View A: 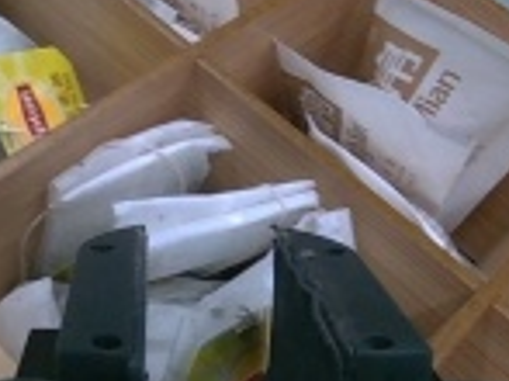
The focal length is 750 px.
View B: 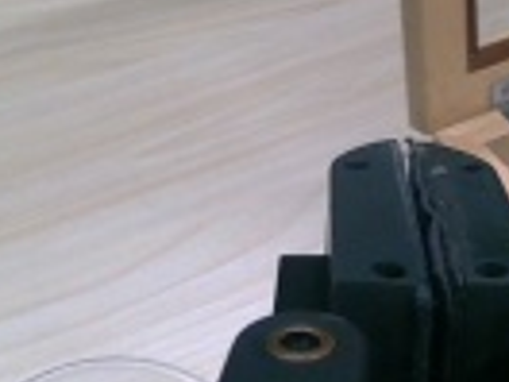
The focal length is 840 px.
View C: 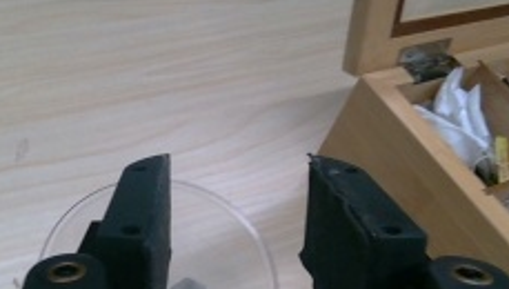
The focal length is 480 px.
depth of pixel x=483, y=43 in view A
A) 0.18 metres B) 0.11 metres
A
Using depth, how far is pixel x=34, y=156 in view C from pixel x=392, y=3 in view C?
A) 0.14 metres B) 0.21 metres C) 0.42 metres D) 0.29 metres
B
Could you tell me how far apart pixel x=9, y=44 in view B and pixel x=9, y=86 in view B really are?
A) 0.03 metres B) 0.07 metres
A
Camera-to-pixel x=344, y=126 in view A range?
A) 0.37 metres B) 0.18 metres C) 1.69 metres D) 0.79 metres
B
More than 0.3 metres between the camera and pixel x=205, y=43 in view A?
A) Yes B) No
B
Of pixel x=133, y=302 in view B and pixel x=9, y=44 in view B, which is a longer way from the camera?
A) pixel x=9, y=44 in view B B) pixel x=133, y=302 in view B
A
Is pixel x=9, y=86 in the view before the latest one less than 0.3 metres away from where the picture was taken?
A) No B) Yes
A
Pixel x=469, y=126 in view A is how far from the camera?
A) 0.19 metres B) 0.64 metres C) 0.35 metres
A
